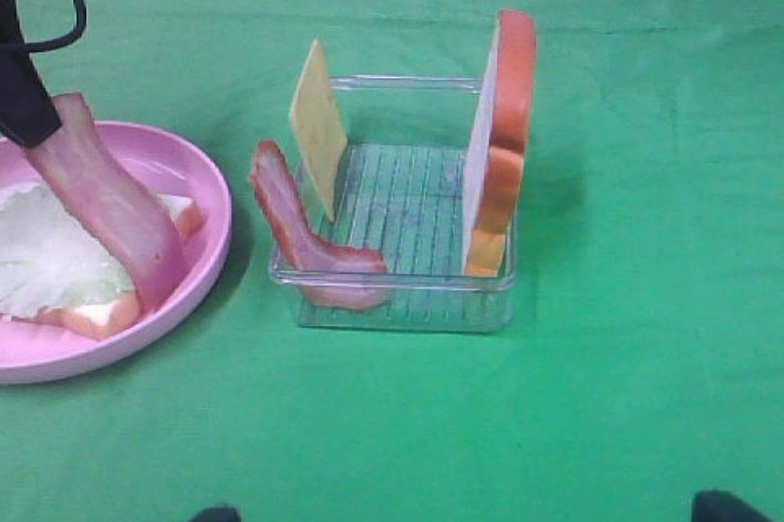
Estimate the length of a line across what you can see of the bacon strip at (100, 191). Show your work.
Real size ≈ 10.1 cm
Edges: (57, 132), (173, 290)
Size in pixels = √((173 − 57)² + (290 − 132)²) = 196 px
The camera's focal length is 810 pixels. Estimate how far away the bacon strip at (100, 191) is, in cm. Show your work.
Depth = focal length × real size ÷ size in pixels = 810 × 10.1 ÷ 196 = 41.7 cm
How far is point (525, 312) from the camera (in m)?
0.477
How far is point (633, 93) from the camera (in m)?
0.619
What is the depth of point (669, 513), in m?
0.392
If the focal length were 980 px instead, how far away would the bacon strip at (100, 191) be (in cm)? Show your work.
Depth = focal length × real size ÷ size in pixels = 980 × 10.1 ÷ 196 = 50.5 cm
